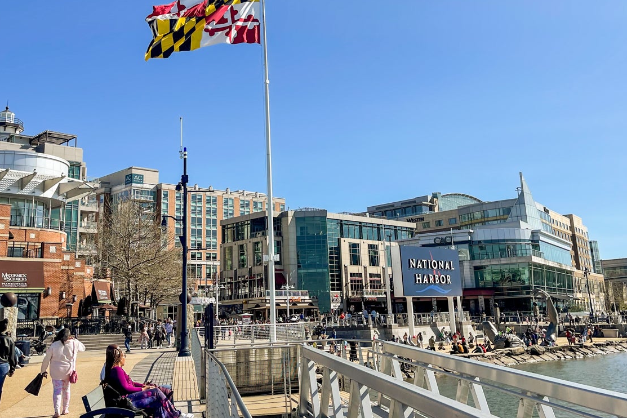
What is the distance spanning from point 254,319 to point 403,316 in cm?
2129

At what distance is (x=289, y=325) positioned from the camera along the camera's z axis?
30.8 m

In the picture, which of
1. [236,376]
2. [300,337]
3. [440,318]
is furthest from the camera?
[440,318]

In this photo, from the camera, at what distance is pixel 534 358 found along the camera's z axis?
46.2m

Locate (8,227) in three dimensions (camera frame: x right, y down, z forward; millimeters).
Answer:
(-20360, 1234, 40085)

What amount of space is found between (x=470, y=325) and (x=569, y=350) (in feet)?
29.7

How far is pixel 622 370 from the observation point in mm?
37577

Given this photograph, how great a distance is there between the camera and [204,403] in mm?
12982

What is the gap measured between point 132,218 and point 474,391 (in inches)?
1797

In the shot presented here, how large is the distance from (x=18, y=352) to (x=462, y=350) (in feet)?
98.1

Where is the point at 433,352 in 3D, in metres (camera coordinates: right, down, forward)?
(1.75, 2.09, 8.82)

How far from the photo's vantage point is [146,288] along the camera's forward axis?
52038 mm

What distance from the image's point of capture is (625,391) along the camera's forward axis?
28108 millimetres

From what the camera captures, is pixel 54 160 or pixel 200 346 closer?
pixel 200 346

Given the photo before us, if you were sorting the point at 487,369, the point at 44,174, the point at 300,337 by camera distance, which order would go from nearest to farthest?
the point at 487,369
the point at 300,337
the point at 44,174

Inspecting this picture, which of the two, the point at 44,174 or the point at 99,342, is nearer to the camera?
the point at 99,342

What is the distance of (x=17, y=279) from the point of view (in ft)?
122

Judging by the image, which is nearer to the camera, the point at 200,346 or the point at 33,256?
the point at 200,346

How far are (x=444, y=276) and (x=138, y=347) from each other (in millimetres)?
25199

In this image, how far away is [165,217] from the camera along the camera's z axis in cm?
3325

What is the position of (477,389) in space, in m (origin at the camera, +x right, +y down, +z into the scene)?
(2.06, 2.25, 7.57)

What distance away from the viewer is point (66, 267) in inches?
1665

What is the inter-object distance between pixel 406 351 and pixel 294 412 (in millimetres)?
3213
